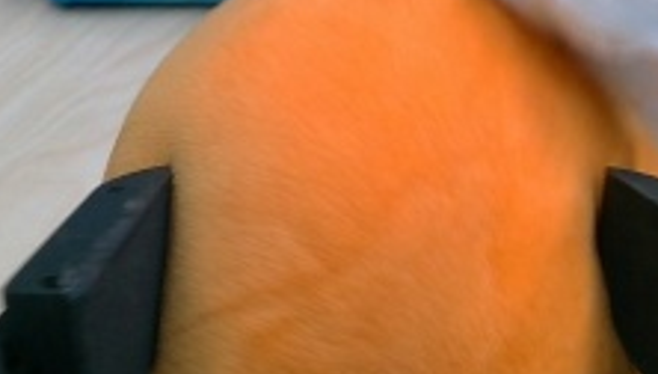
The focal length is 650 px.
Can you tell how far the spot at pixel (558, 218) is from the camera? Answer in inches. Looks like 3.5 inches.
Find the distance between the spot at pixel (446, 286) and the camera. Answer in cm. Estimated at 8.2 centimetres.
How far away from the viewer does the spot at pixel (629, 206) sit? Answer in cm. About 8.9 centimetres.
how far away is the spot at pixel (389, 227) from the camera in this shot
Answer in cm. It's about 8.2 centimetres away.
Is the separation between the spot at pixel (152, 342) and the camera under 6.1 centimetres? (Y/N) N.
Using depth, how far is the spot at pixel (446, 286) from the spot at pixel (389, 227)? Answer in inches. Roughly 0.4 inches.
